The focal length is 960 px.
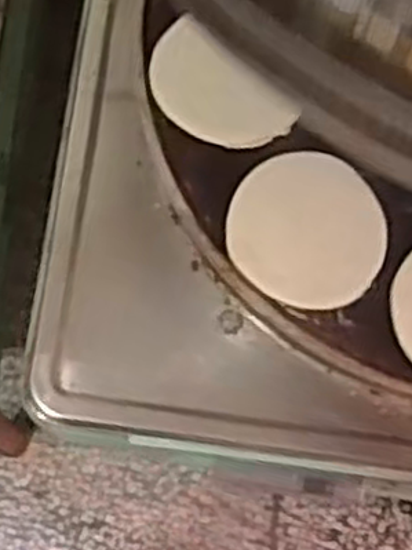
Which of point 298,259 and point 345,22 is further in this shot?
point 298,259

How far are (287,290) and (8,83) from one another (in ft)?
0.987

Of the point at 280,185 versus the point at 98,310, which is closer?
the point at 280,185

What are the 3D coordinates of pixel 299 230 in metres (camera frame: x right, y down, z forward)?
(0.069, -0.032, 0.722)

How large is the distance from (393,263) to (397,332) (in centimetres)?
5.2

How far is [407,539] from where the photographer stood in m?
1.386

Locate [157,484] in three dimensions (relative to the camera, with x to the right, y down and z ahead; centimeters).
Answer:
(-7.0, 30.3, 138.0)

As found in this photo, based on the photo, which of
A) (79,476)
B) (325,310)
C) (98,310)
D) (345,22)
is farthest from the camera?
(79,476)

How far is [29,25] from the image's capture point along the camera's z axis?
2.861ft

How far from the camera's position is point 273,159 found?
73.0cm

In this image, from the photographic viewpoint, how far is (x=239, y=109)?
735mm

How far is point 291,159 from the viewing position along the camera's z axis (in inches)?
28.74

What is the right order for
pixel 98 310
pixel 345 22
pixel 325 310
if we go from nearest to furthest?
pixel 345 22 → pixel 325 310 → pixel 98 310

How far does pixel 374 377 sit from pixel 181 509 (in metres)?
0.753

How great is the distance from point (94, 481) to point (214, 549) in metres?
0.197

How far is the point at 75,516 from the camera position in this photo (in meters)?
1.367

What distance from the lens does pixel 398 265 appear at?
2.353 feet

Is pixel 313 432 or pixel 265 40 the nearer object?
pixel 265 40

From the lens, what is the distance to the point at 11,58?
32.18 inches

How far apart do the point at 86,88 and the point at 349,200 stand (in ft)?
0.776

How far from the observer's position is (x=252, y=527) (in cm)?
135.8

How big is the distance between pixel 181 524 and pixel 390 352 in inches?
29.69

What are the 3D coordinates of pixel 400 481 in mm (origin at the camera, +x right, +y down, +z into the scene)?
(164, 176, 821)
